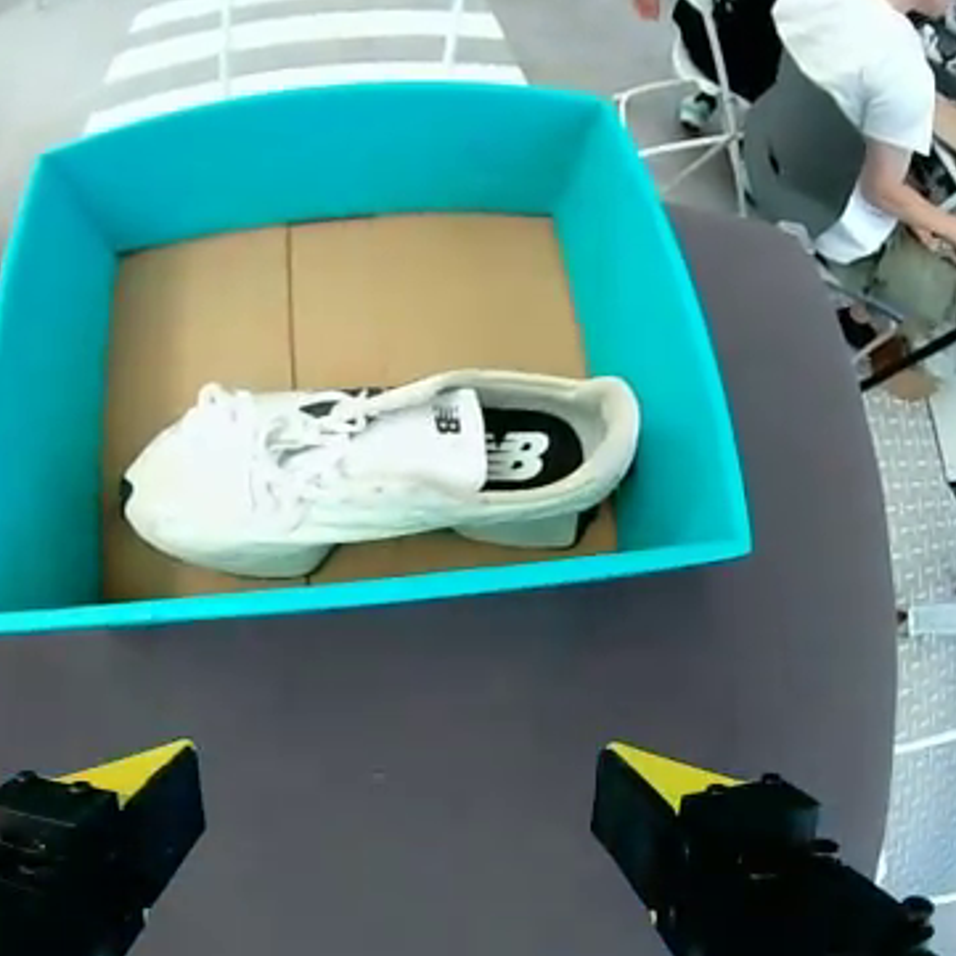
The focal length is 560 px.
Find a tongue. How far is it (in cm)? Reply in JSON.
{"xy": [435, 440], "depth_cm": 25.8}
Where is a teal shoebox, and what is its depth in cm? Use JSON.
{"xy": [337, 152], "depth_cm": 30.1}
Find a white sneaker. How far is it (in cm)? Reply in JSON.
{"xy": [252, 483], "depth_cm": 27.2}
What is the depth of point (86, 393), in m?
0.328
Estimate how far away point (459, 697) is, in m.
0.349
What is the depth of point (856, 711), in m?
0.360
